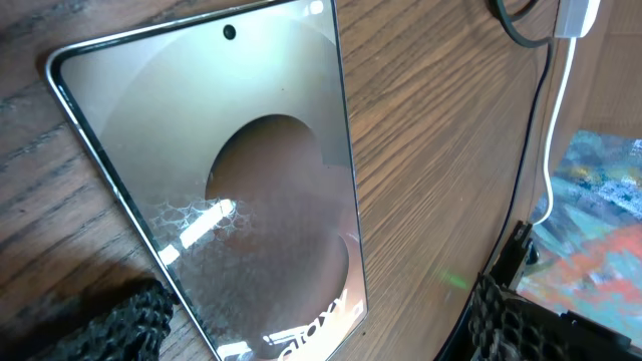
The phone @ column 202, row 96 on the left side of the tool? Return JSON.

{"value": true}

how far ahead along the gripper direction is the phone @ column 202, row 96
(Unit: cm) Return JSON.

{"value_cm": 1.4}

